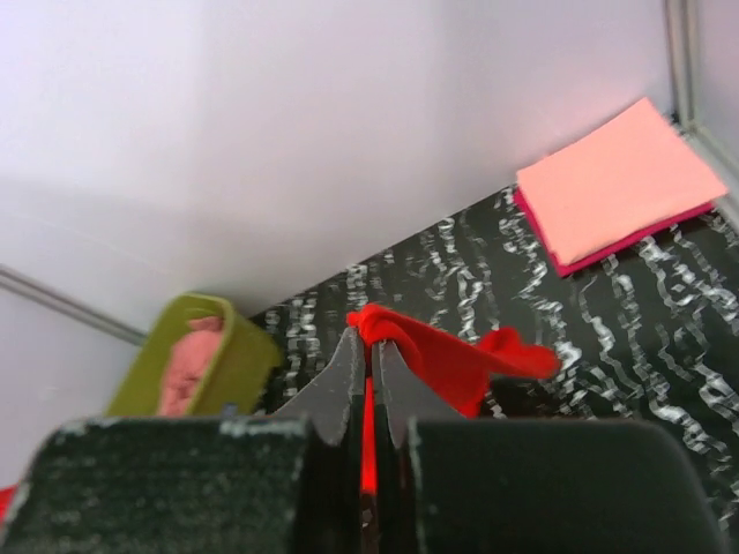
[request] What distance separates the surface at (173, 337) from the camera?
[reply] around 101.1 cm
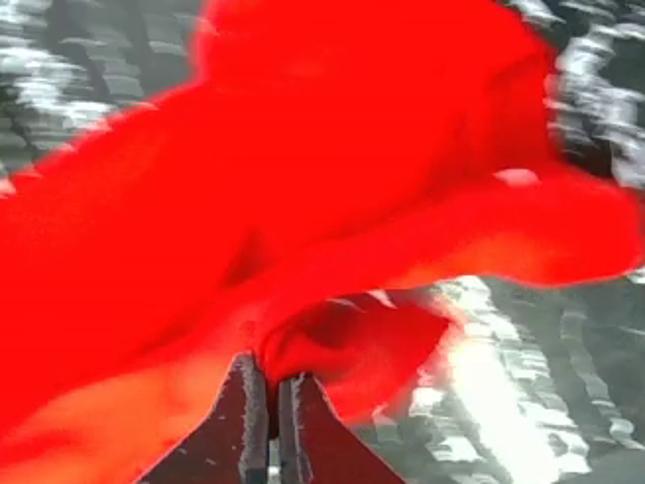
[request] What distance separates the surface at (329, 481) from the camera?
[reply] around 8.6 cm
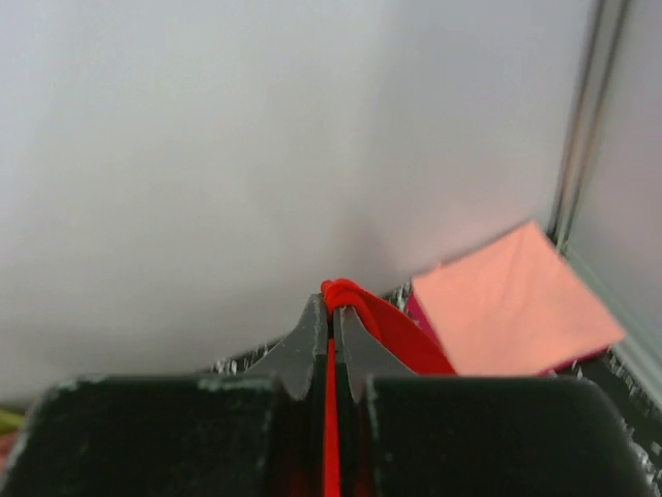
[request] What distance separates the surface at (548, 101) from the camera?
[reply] around 50.3 cm
